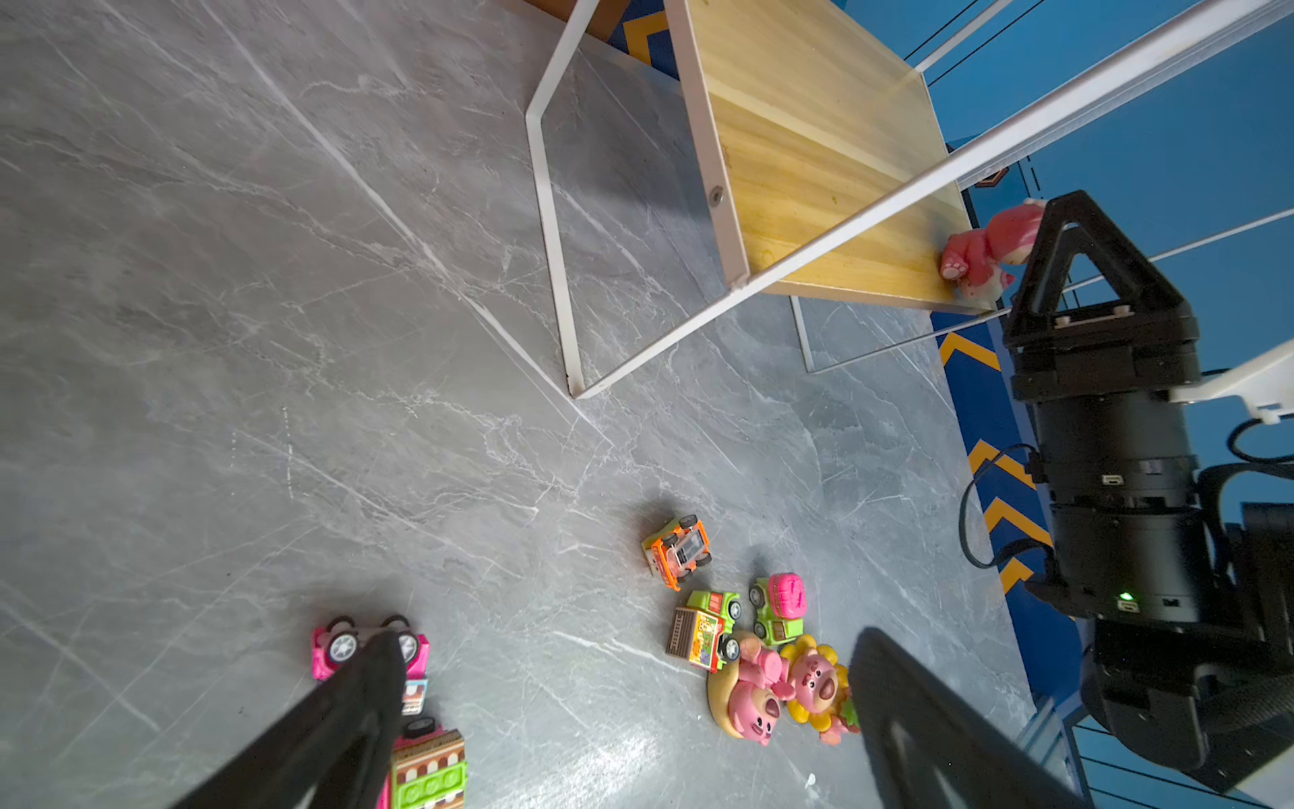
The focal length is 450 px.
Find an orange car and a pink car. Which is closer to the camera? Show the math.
Orange car: pixel (676, 549), depth ≈ 29.2 cm
Pink car: pixel (339, 638), depth ≈ 18.7 cm
Comparison: 18.7 < 29.2
Closer to the camera: pink car
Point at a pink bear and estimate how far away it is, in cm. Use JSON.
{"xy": [977, 251], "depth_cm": 28.1}
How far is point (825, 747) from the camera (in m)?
0.37
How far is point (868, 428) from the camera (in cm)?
51.9
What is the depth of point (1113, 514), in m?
0.23
